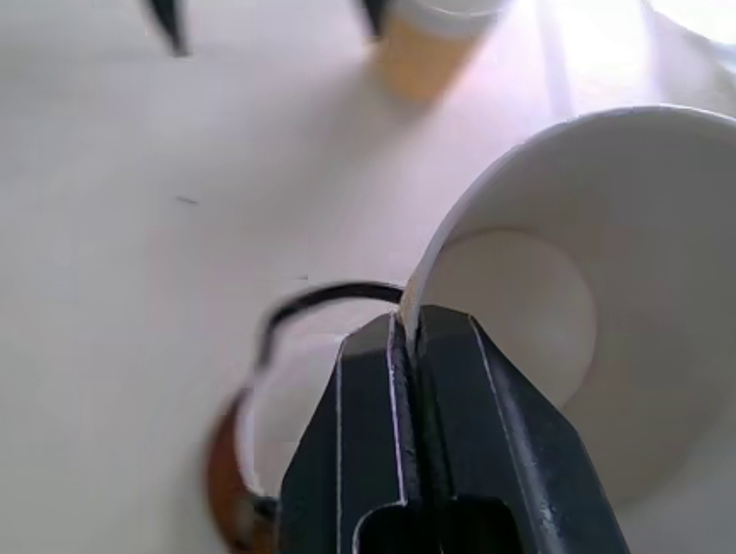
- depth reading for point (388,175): 40 cm
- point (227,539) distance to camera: 28 cm
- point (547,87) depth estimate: 47 cm
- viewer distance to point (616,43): 51 cm
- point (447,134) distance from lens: 43 cm
